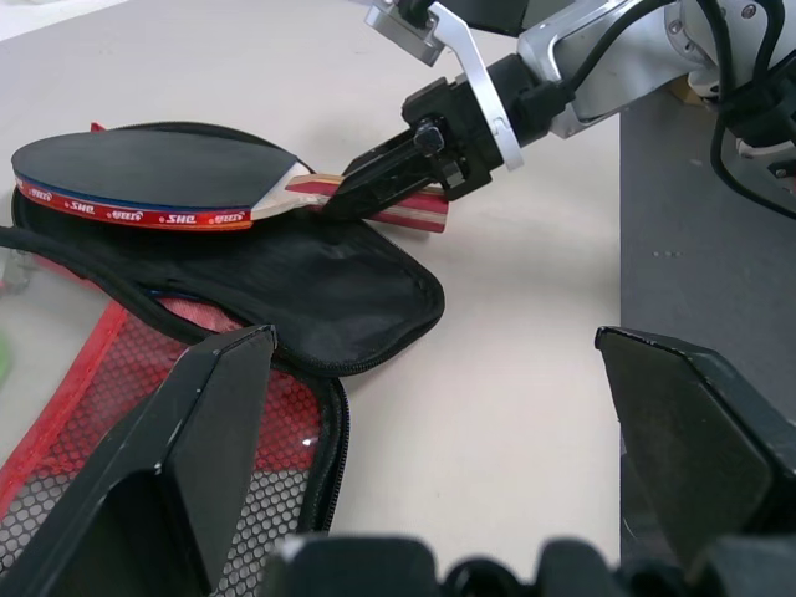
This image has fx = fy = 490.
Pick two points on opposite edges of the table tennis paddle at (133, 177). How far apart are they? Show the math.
Actual size ≈ 16.5 cm
Endpoints: (12, 166), (330, 196)
Size in the image = √((330 - 12)² + (196 - 166)²) = 319 px
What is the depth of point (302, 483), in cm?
19.9
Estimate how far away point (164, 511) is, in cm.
6.0
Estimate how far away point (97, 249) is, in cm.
24.5
